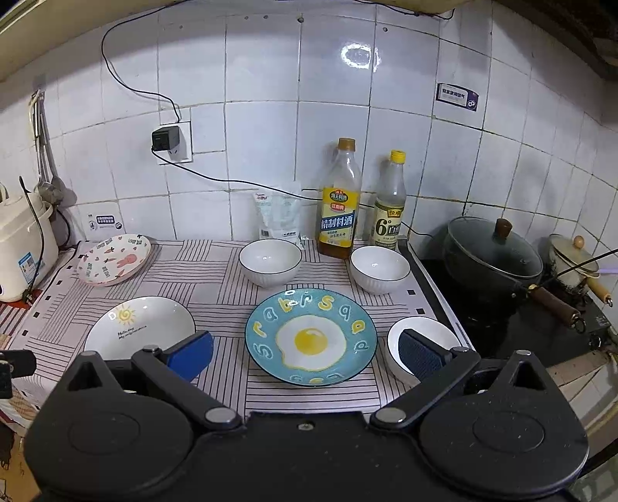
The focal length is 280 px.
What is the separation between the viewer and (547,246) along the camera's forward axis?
745 millimetres

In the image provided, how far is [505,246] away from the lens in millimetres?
503

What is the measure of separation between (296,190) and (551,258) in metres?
0.74

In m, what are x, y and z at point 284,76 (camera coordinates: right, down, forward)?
(-0.042, -0.373, 0.469)

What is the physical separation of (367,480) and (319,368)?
14.90 inches

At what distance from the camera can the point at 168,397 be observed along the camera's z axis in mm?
64

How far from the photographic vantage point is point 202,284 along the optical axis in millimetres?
544

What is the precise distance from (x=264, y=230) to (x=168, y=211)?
248 millimetres

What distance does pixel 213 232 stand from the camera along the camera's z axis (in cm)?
67.5

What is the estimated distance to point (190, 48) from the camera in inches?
16.13

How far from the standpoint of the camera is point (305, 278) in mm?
574

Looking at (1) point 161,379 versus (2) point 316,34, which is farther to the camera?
(2) point 316,34

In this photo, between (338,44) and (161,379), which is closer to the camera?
(161,379)

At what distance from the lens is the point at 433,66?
452 mm

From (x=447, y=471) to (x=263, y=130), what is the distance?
1.979ft

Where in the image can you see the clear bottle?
(389, 209)

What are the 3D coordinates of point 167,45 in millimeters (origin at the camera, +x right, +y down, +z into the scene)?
(-279, -448, 397)

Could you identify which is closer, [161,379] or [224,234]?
[161,379]
